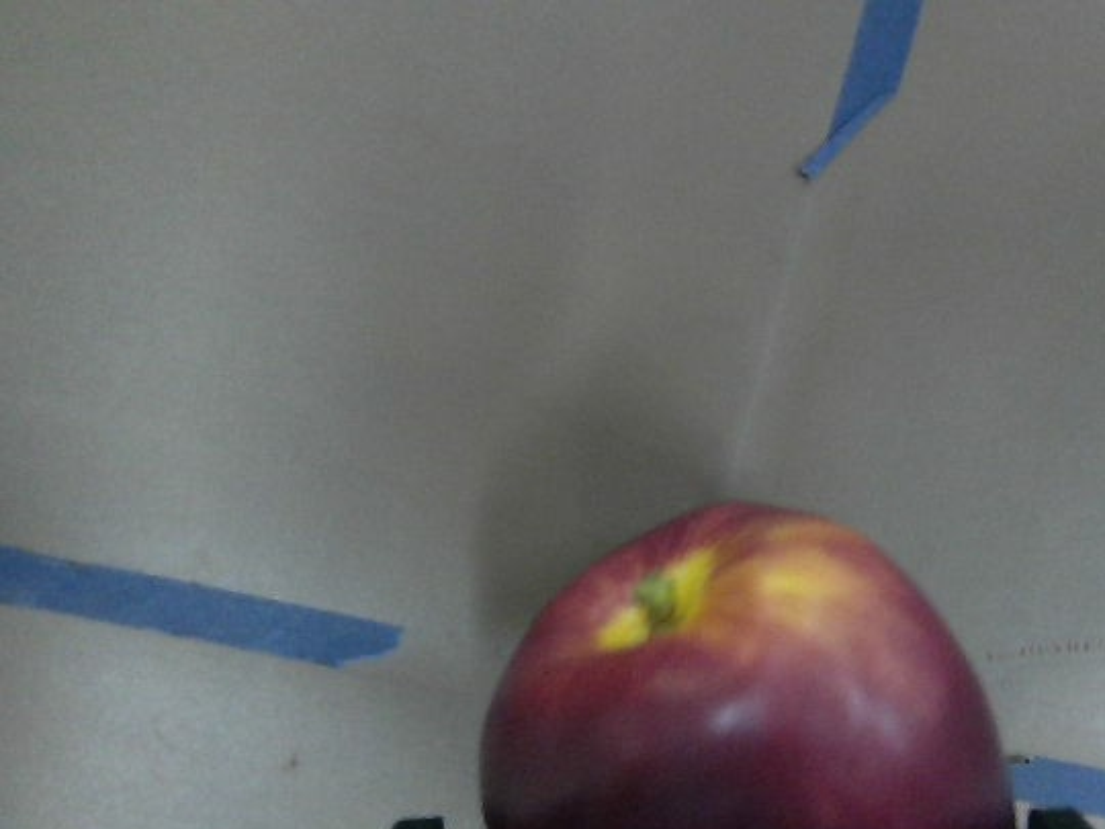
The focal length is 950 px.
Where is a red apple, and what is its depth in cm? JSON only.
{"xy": [747, 778], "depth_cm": 12.3}
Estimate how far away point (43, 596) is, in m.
0.16
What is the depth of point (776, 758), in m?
0.12
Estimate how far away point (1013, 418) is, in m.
0.18
